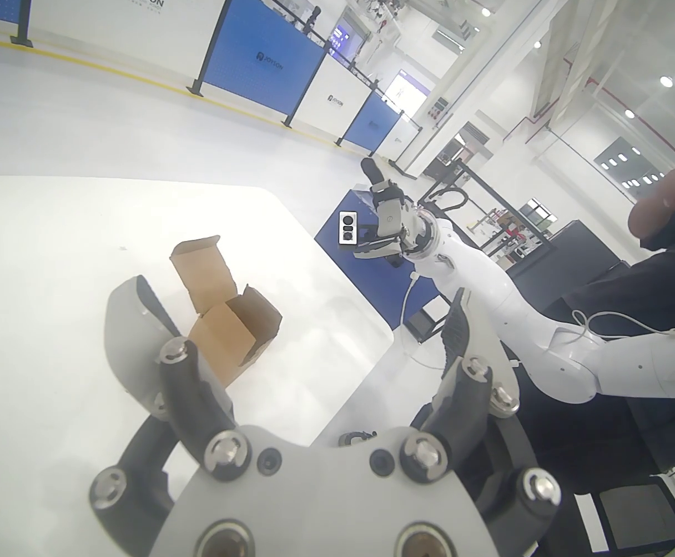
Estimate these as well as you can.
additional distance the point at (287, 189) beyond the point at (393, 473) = 2.5m
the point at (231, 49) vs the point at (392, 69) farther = The point at (392, 69)
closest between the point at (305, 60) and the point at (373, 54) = The point at (305, 60)
